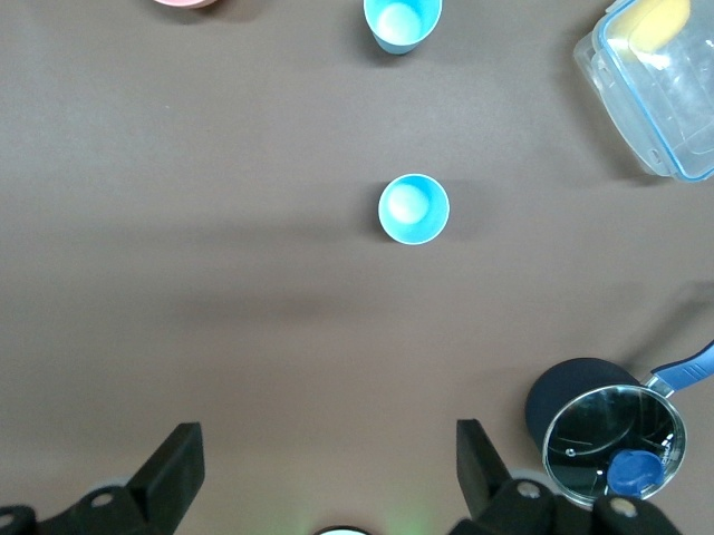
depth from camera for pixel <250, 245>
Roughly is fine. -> 57 cm
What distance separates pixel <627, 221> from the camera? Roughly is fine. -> 54 cm
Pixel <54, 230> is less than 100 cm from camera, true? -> yep
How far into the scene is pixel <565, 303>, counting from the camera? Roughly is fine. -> 57 cm
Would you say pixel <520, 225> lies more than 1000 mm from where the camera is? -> nope
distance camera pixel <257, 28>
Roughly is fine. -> 50 cm
